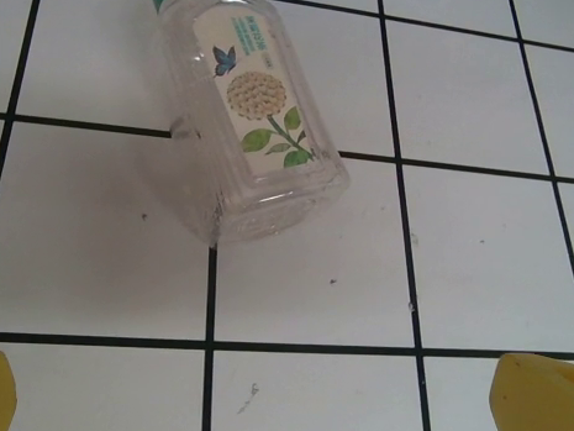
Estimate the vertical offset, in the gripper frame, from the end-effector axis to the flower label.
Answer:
up: 0.019 m
